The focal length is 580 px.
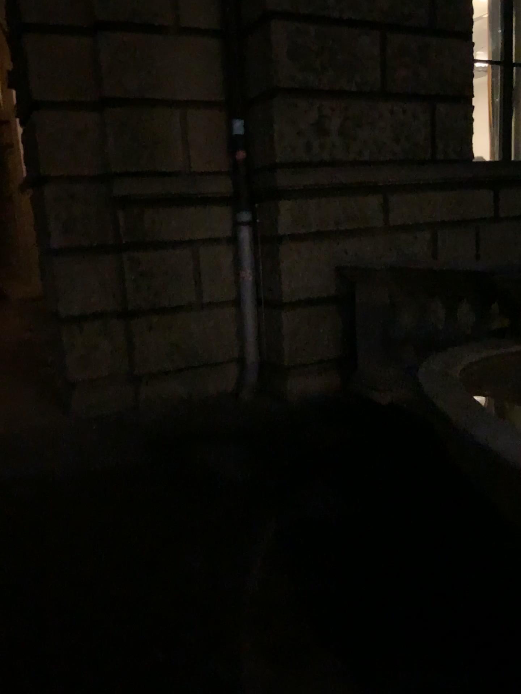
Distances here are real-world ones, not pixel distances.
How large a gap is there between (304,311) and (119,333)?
145cm

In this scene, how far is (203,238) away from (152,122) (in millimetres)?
933

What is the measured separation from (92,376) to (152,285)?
0.86 m

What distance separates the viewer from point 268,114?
13.8 ft

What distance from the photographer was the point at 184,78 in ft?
14.1

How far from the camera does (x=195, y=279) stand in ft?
15.2

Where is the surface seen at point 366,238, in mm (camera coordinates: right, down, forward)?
(861, -812, 4664)

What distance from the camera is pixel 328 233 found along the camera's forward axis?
14.9ft

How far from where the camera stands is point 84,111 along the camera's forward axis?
4156mm

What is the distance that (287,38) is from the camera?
4168mm

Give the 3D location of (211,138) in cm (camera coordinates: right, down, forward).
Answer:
(-37, -155, 446)

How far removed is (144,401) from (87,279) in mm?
1050

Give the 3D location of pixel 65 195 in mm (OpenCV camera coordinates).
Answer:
(-1415, -1051, 4223)

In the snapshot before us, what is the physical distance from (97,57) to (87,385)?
241 centimetres

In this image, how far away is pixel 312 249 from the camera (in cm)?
450

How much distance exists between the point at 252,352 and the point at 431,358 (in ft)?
8.15

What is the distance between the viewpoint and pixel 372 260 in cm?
469

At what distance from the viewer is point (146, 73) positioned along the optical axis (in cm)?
421
